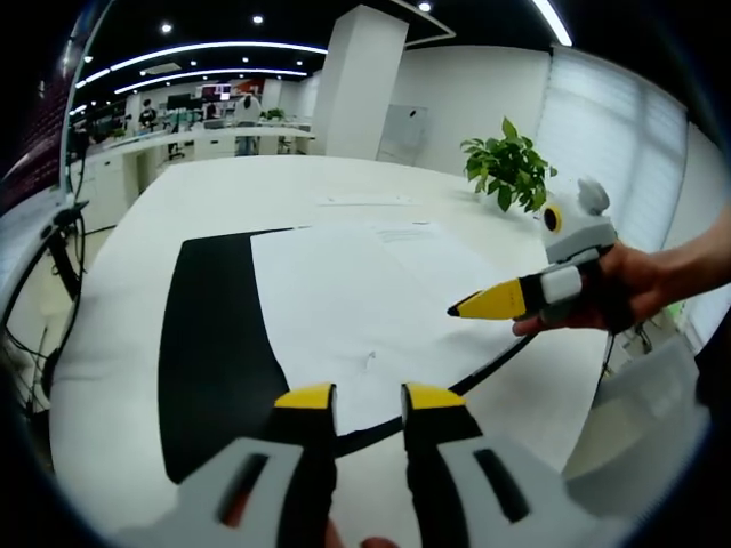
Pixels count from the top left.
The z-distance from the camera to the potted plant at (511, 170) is 71 cm.
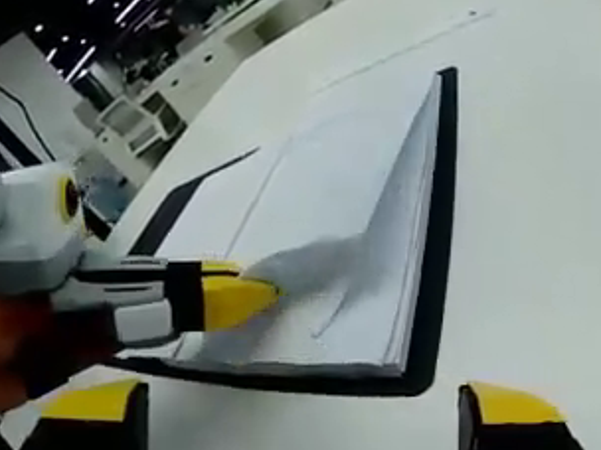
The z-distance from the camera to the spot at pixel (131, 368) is 35 cm.
